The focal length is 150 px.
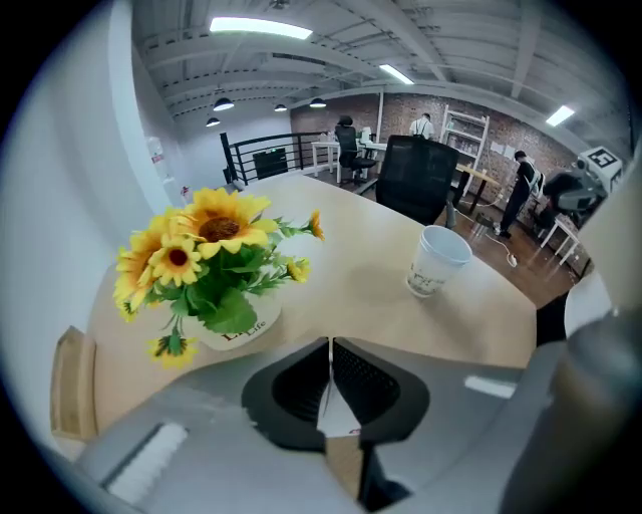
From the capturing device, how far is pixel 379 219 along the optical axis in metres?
0.380

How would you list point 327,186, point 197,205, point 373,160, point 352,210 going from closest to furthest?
point 197,205 → point 352,210 → point 327,186 → point 373,160

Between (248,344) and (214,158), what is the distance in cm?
587.6

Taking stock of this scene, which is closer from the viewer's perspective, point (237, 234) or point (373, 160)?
point (237, 234)

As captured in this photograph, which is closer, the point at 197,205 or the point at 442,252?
the point at 197,205

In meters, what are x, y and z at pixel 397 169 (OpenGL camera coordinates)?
(0.493, 0.619, -0.875)

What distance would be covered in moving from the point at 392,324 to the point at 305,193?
0.484 m

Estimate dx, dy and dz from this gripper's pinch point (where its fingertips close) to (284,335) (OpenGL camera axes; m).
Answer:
(-0.060, -0.044, -0.072)

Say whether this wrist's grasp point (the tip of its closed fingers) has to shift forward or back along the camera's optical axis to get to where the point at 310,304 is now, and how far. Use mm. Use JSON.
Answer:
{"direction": "forward", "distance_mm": 105}

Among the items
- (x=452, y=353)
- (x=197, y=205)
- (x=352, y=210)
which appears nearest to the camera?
(x=197, y=205)

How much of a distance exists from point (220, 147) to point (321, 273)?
593.8 centimetres

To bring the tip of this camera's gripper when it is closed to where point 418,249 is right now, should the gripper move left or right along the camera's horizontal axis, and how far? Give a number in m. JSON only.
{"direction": "right", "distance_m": 0.122}

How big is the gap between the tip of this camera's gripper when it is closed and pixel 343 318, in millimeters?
94

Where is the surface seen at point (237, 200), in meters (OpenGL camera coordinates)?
(-0.082, 0.057, -0.126)

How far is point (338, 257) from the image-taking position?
11.11 inches

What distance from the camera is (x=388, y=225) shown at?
36.1cm

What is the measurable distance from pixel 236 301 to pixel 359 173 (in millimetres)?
3245

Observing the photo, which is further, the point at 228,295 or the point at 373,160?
the point at 373,160

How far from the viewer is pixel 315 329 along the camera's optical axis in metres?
0.188

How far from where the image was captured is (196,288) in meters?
0.091

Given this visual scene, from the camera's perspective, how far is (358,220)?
375 mm

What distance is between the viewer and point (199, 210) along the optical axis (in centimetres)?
10.7

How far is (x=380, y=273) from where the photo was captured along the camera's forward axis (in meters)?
0.254

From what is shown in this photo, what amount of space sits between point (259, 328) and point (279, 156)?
440.2 cm

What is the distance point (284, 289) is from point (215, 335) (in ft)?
0.389

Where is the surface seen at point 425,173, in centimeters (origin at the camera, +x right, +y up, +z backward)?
(65.1, 56.5, -79.1)

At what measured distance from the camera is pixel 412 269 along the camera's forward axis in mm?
213
